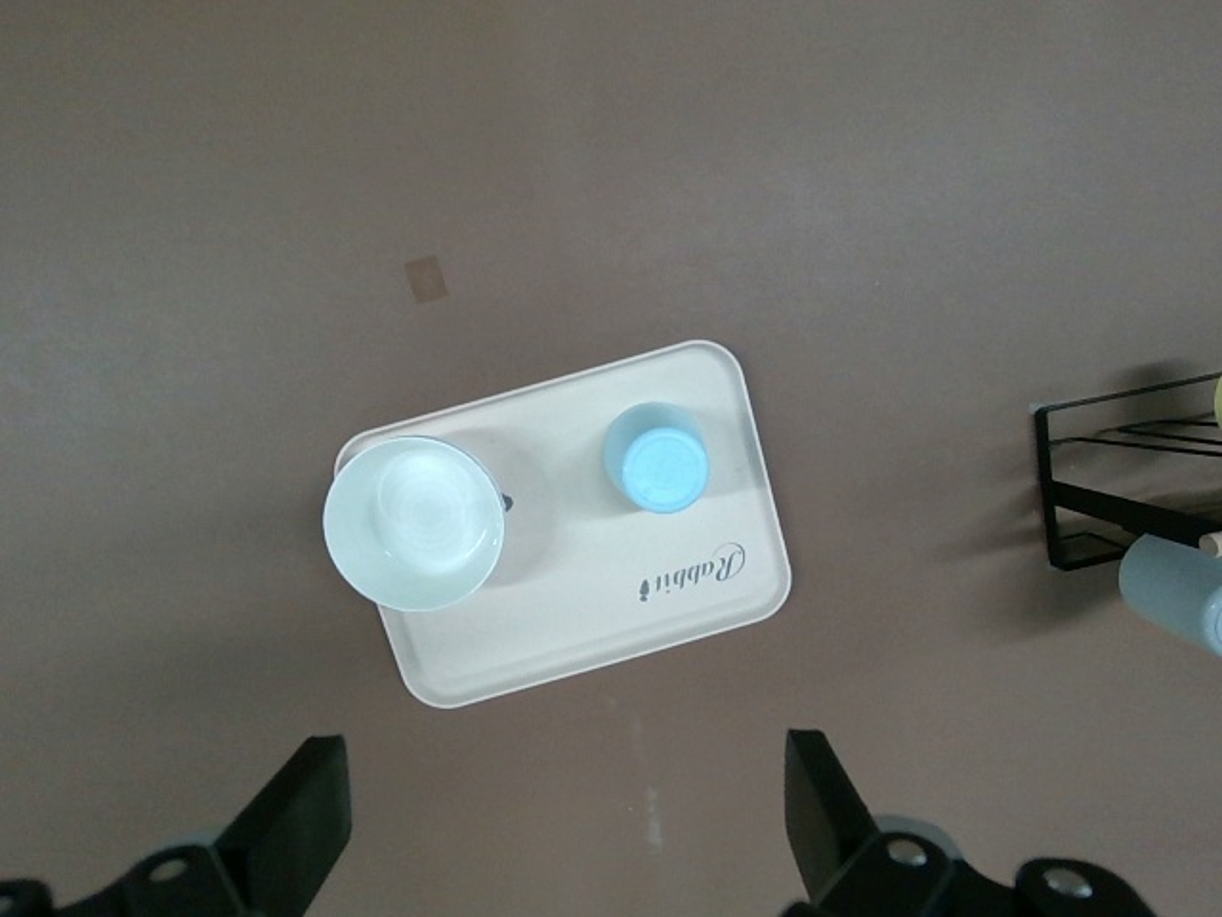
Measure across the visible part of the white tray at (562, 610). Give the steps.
Physical size ≈ 22.3 cm
Edges: (529, 386), (607, 664)
Apparent size = √((607 − 529)² + (664 − 386)²) = 289 px
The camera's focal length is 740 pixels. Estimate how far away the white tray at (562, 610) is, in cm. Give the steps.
Distance from the camera = focal length × physical size ÷ apparent size = 740 × 22.3 ÷ 289 = 57.1 cm
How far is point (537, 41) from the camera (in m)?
0.507
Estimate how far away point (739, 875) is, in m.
0.616
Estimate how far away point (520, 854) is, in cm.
60.1
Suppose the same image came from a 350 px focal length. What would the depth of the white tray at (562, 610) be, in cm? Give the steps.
Distance from the camera = focal length × physical size ÷ apparent size = 350 × 22.3 ÷ 289 = 27.0 cm
